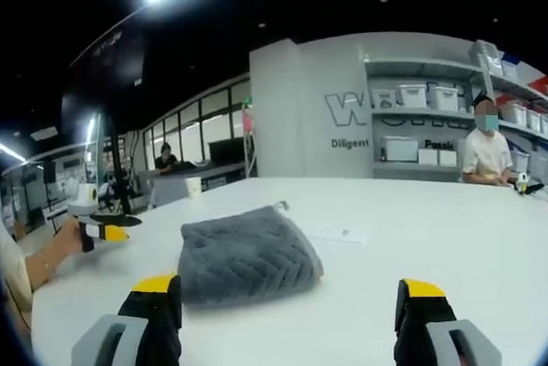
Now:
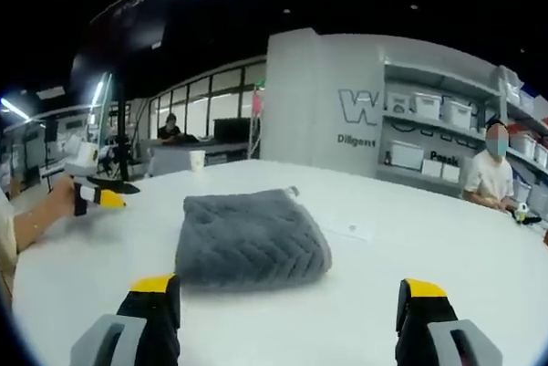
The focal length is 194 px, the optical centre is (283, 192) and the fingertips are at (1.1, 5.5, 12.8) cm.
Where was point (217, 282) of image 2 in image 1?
[214, 299]
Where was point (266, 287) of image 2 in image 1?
[259, 299]
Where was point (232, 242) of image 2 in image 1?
[225, 261]
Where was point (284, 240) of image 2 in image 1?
[272, 254]
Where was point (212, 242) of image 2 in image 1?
[207, 263]
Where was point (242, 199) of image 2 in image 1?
[234, 220]
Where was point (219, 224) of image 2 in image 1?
[213, 246]
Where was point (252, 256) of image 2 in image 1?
[242, 273]
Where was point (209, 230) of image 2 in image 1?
[204, 253]
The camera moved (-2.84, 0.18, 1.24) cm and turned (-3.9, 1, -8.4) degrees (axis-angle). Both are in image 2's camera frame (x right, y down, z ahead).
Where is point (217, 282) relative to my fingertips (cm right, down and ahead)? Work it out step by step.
Same point in image 1: (214, 299)
Lens distortion: too large to triangulate
Depth: about 17.6 cm
Right of the camera: about -6.8 cm
Down from the camera: about 9.3 cm
Offset = (right, down, depth) - fingertips = (-6.8, 9.3, 17.6) - (1.1, 5.5, 12.8) = (-7.9, 3.8, 4.8) cm
Between the fingers? no
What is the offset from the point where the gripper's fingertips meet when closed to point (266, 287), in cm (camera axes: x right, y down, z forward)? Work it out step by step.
Same point in image 1: (259, 299)
Lens distortion: too large to triangulate
Depth: about 20.6 cm
Right of the camera: about -1.9 cm
Down from the camera: about 11.0 cm
Offset = (right, down, depth) - fingertips = (-1.9, 11.0, 20.6) - (1.1, 5.5, 12.8) = (-3.0, 5.5, 7.8) cm
Between the fingers? no
